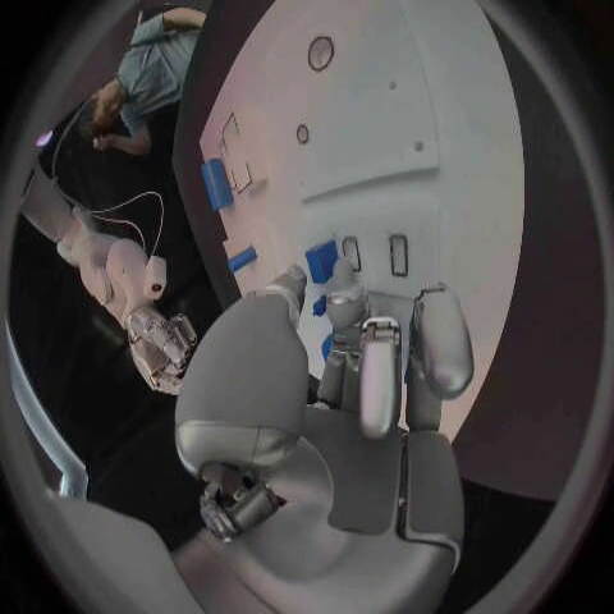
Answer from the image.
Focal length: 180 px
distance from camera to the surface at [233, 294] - 43 centimetres
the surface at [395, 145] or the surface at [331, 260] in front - the surface at [395, 145]
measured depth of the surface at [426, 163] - 7 centimetres
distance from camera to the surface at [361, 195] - 11 centimetres
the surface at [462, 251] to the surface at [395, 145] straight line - 6 centimetres
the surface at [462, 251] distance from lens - 8 centimetres
